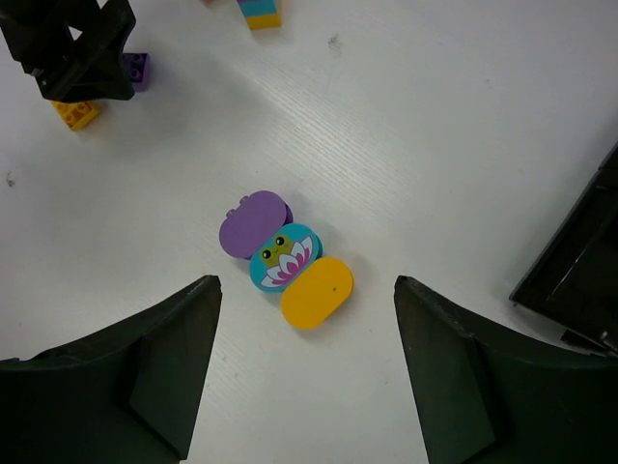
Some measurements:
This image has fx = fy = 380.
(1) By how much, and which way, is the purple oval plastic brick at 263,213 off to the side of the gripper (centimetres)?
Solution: left: 3.5
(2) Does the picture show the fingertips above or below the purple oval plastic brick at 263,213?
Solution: below
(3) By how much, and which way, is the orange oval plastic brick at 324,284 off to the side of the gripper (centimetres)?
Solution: right: 1.4
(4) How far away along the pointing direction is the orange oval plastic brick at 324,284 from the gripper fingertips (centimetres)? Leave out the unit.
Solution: 7.9
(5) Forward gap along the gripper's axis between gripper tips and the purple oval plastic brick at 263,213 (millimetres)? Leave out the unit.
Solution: 131
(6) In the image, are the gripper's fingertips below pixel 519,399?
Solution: no
